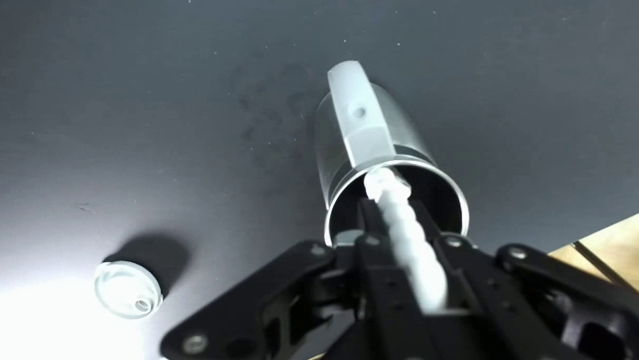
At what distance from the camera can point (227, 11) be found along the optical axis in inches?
15.56

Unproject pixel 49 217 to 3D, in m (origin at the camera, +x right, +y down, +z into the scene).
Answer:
(-0.340, 0.048, 0.486)

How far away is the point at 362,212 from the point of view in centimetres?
15.8

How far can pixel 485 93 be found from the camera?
43.5 centimetres

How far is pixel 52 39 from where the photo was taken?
40.4 centimetres

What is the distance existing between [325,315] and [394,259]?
29 mm

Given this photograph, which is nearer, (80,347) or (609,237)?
(80,347)

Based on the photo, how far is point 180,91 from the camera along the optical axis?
1.399 ft

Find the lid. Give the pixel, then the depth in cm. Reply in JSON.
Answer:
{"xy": [125, 289], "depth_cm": 51.4}

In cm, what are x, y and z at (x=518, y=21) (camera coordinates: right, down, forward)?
(20.9, -16.7, 40.5)

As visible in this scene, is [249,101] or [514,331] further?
[249,101]

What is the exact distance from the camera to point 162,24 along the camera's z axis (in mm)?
400

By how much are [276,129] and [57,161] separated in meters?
0.262

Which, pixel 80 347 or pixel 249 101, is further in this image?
pixel 80 347

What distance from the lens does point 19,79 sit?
42.0cm

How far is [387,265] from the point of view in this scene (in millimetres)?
107

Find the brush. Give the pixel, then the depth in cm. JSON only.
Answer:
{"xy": [409, 237], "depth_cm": 13.0}

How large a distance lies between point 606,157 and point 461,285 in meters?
0.487

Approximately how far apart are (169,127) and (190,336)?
0.397 metres
